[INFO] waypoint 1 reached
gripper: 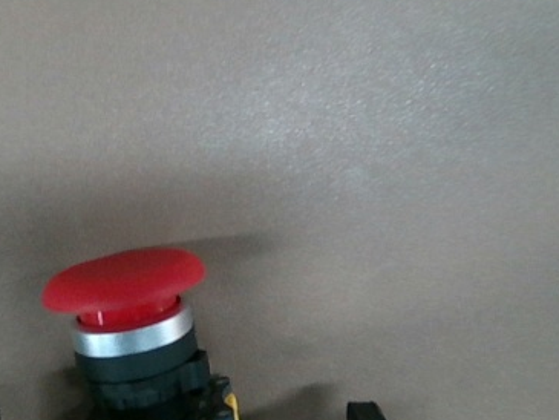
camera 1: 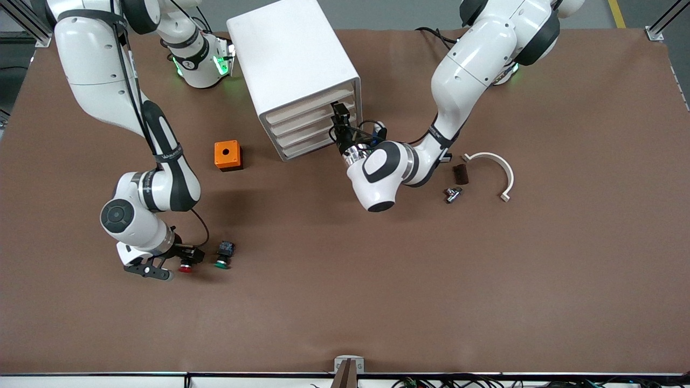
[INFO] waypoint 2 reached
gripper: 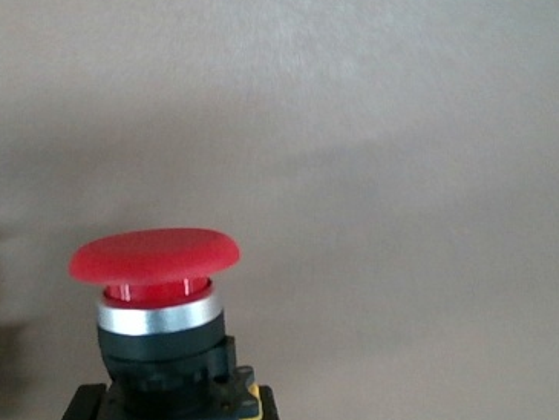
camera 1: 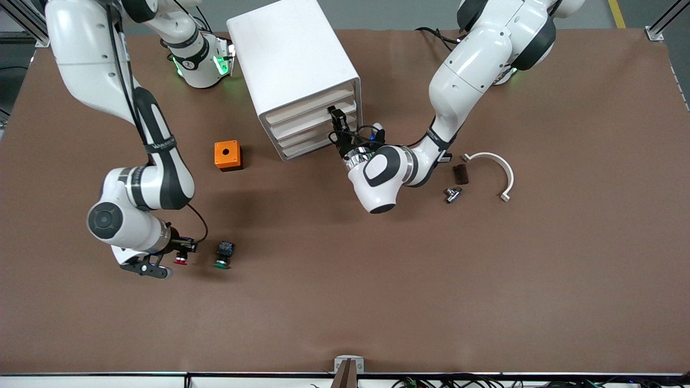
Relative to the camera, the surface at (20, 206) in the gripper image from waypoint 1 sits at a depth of 15.6 cm.
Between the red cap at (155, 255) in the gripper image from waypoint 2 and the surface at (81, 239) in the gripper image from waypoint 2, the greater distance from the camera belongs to the surface at (81, 239) in the gripper image from waypoint 2.
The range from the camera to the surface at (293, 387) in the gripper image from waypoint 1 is 16.9 cm.
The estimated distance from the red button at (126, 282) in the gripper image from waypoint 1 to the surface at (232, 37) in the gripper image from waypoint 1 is 7.1 cm.
